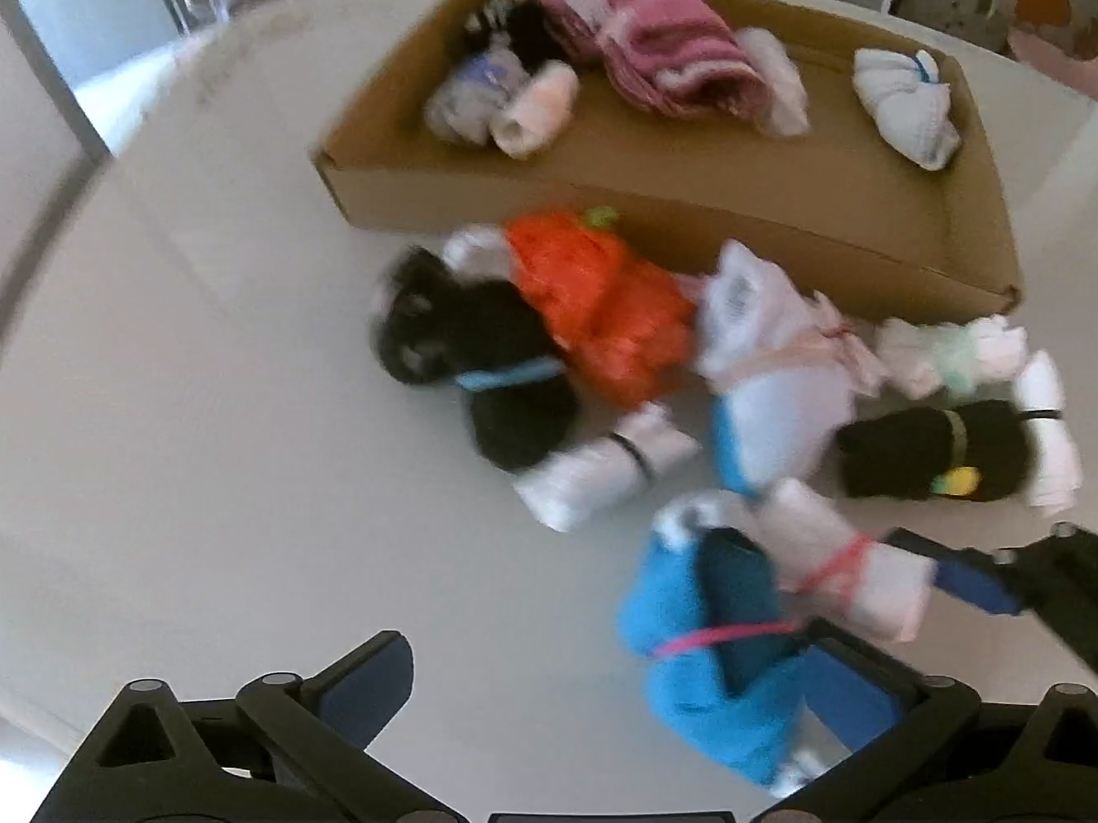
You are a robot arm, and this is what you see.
Looking at the image, the orange bag at (612, 307) is positioned relative to the white roll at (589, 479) in this vertical direction: up.
The cardboard box at (869, 229) is the target; the vertical direction the white roll needs to travel in the image is up.
To bring the cardboard box at (869, 229) to the horizontal middle of the image, push it to the left.
To place the cardboard box at (869, 229) at the orange bag at (612, 307), the robot would have to move it horizontally to the left in the image.
